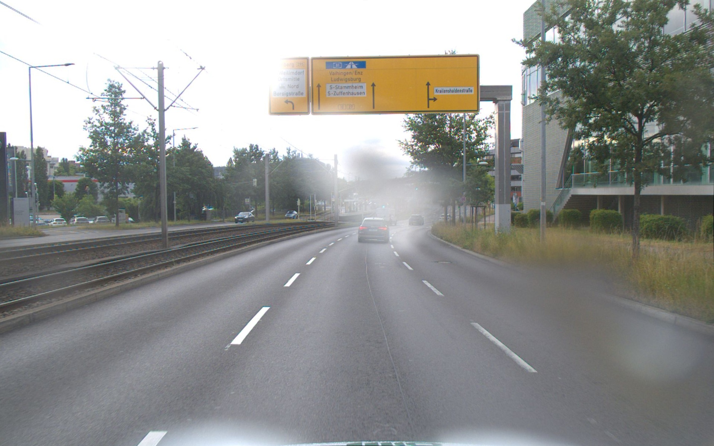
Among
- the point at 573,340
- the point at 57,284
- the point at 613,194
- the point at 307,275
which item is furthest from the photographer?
the point at 613,194

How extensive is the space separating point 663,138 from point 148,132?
53.3 meters

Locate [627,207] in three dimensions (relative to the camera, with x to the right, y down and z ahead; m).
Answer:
(19.65, -0.87, 44.59)

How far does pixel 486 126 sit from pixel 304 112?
24.7 m

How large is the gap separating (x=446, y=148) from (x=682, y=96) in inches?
1285

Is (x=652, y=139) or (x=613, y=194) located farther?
(x=613, y=194)

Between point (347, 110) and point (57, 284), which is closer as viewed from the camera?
point (57, 284)

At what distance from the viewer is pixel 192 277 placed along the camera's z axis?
1440cm

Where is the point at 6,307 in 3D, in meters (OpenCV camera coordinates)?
(-5.74, 1.36, 9.68)

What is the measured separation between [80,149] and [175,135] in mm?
13224

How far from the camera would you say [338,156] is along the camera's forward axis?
66276 millimetres

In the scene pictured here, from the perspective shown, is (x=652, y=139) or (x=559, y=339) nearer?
(x=559, y=339)

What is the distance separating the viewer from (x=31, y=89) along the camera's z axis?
1670 inches

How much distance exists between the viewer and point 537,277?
639 inches

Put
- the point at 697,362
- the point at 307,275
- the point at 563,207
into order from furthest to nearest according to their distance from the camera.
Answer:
the point at 563,207 > the point at 307,275 > the point at 697,362

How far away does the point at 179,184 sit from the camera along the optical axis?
69.4 metres

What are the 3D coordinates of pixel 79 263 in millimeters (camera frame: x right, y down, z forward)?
(-8341, 1227, 17651)

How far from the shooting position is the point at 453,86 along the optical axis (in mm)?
28435

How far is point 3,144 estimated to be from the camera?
53.1 m

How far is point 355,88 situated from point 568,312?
65.8ft

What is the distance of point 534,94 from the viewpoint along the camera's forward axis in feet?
47.5

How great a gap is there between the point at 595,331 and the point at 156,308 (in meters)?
6.74

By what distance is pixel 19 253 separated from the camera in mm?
19317
